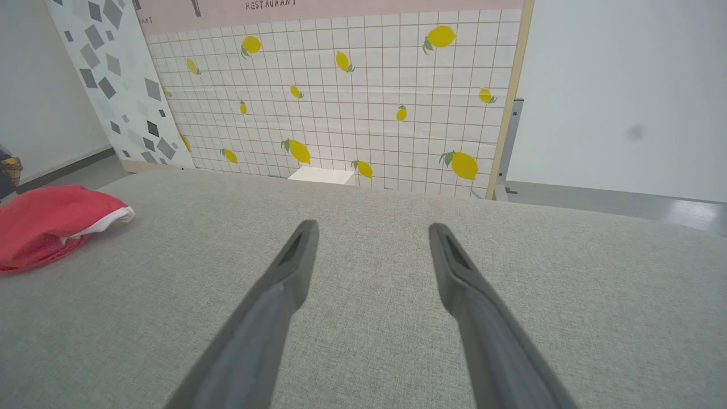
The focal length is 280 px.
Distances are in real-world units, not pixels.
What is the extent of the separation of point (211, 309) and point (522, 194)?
1081 millimetres

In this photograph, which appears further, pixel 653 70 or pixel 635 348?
pixel 653 70

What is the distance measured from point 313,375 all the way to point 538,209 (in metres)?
0.355

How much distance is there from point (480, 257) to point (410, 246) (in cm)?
7.5

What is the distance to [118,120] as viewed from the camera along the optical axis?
4.116 feet

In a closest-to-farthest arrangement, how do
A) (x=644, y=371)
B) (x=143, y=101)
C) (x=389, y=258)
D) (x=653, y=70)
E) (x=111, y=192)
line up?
1. (x=644, y=371)
2. (x=389, y=258)
3. (x=111, y=192)
4. (x=653, y=70)
5. (x=143, y=101)

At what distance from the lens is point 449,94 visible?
2.567 feet

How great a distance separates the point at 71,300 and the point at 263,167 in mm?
897

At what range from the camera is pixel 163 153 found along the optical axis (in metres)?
1.278

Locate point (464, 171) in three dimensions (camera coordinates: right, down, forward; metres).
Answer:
(0.314, -0.097, 0.882)

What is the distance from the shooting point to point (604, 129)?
2.819 ft

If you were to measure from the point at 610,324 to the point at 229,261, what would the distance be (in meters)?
0.369

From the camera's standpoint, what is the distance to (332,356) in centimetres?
21.7

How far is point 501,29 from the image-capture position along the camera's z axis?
0.673m

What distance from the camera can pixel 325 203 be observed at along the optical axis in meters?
0.416

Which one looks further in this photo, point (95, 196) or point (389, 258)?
point (95, 196)

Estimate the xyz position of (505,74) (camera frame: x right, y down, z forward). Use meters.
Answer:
(0.364, -0.328, 0.717)

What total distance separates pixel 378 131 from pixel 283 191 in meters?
0.523

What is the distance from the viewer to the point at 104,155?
1.672 m

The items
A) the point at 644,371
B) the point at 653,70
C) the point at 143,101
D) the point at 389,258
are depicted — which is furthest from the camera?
the point at 143,101

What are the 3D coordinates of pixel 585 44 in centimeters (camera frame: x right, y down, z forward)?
(62.3, -44.3, 76.7)

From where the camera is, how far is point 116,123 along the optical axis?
1272mm

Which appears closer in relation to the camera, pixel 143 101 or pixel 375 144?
pixel 375 144
